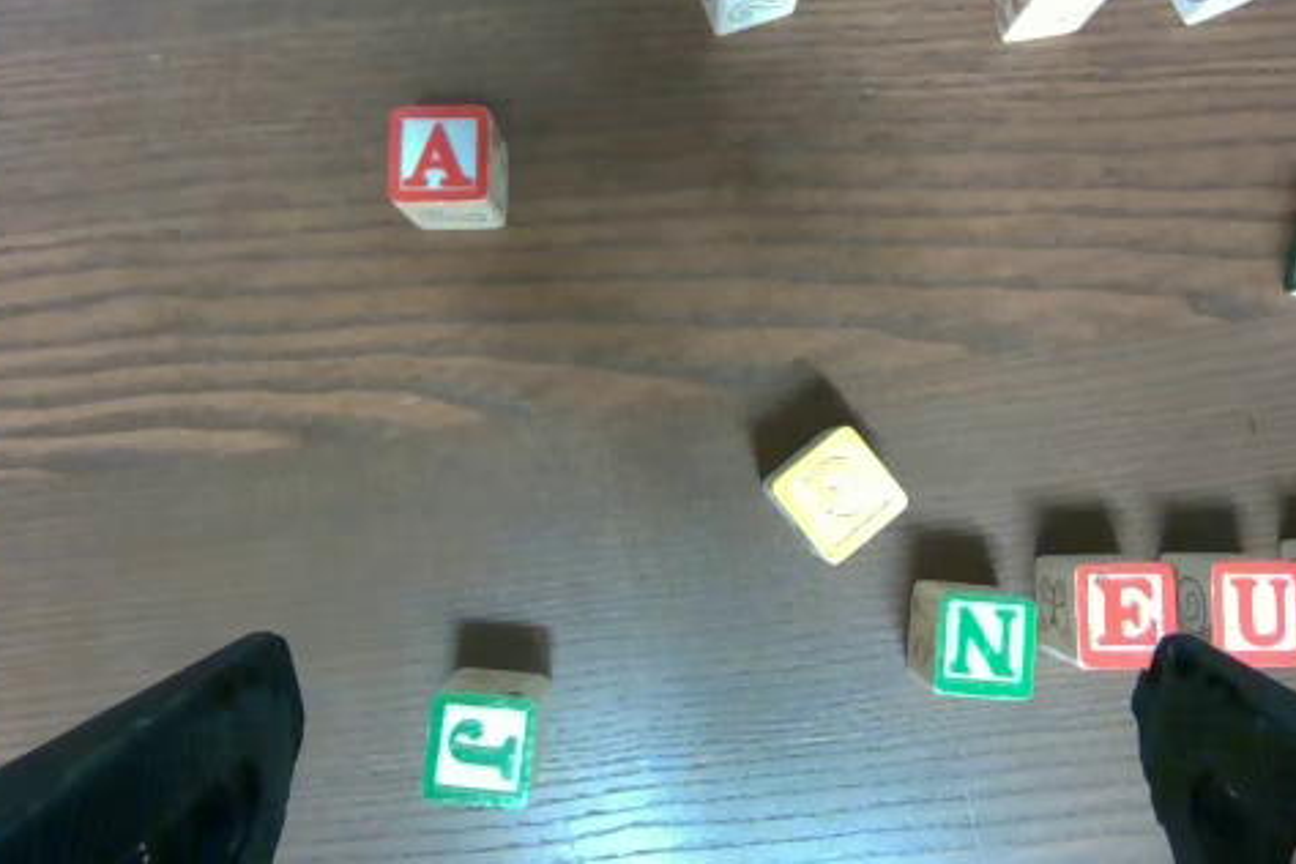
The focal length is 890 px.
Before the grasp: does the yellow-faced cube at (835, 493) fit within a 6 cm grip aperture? Yes.
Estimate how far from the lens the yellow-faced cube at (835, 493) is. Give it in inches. Looks like 10.2 in.
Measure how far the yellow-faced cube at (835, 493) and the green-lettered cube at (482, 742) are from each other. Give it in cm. It comes to 12.2 cm.
